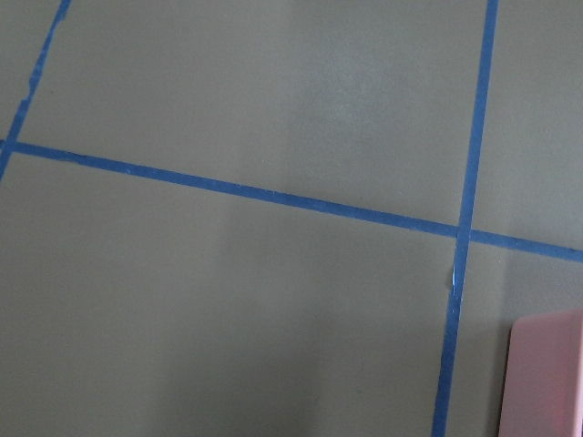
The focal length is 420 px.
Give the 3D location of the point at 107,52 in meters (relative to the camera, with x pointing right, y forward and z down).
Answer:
(-0.171, 0.389, -0.152)

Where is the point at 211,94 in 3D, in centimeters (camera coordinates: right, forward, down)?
(-7.2, 37.7, -11.0)

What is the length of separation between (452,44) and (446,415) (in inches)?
12.44

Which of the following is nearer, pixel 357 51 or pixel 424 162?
pixel 424 162

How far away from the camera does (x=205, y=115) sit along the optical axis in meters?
0.37

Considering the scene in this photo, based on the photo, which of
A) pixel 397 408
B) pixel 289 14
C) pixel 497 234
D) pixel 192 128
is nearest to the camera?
pixel 397 408

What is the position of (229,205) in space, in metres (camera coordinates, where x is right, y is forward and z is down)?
(-0.053, 0.354, -0.010)

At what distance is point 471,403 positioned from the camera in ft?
1.04

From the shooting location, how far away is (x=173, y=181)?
0.36m

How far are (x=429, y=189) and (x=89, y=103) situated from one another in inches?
12.13

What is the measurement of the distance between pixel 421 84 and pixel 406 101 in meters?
0.02

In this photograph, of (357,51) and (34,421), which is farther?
(357,51)

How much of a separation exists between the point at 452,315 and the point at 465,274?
0.03 metres

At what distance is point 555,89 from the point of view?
1.221 ft

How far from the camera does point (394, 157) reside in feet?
1.18

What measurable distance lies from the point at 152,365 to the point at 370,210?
212 millimetres

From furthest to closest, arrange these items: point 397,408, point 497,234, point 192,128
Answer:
point 192,128 → point 497,234 → point 397,408

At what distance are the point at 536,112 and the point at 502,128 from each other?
0.04m

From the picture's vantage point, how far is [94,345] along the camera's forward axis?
0.33 metres

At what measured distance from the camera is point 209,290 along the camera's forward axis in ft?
1.11

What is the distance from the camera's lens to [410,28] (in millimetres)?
389

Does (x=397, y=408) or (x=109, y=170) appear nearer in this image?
(x=397, y=408)

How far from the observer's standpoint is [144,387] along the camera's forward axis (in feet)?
1.06
